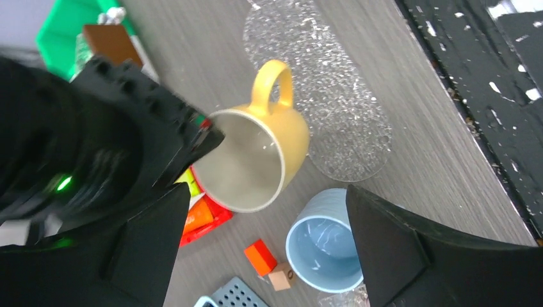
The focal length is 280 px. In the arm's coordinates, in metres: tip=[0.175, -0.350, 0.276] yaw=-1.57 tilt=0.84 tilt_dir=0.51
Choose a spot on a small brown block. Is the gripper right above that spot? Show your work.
Small brown block: pixel (282, 276)
Going straight down, the gripper lands at: (359, 141)
Offset right in the picture ≈ -0.100 m
Offset up in the picture ≈ -0.215 m
Picture right, in the arm's axes = (cos(yaw), sin(yaw)) = (cos(-1.57), sin(-1.57)) = (0.001, -1.000)
Picture up, in the arm's axes = (-sin(yaw), cos(yaw)) = (1.000, 0.001)
Move = offset right * picture right + offset up * picture up = -0.100 * (0.001, -1.000) + (-0.215) * (1.000, 0.001) = (-0.215, 0.100) m
Target = tip + move = (0.175, -0.350) + (-0.215, 0.100) = (-0.040, -0.250) m
Distance to move = sqrt((-0.215)^2 + 0.100^2) = 0.237 m
Lined up (within 0.02 m)? 0.237 >= 0.02, so no
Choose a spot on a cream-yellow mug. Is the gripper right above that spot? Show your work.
Cream-yellow mug: pixel (244, 173)
Going straight down, the gripper lands at: (359, 141)
Offset right in the picture ≈ -0.065 m
Offset up in the picture ≈ -0.015 m
Picture right, in the arm's axes = (cos(yaw), sin(yaw)) = (cos(-1.57), sin(-1.57)) = (0.001, -1.000)
Picture up, in the arm's axes = (-sin(yaw), cos(yaw)) = (1.000, 0.001)
Move = offset right * picture right + offset up * picture up = -0.065 * (0.001, -1.000) + (-0.015) * (1.000, 0.001) = (-0.015, 0.065) m
Target = tip + move = (0.175, -0.350) + (-0.015, 0.065) = (0.160, -0.285) m
Distance to move = sqrt((-0.015)^2 + 0.065^2) = 0.067 m
Lined up (within 0.02 m)? 0.067 >= 0.02, so no
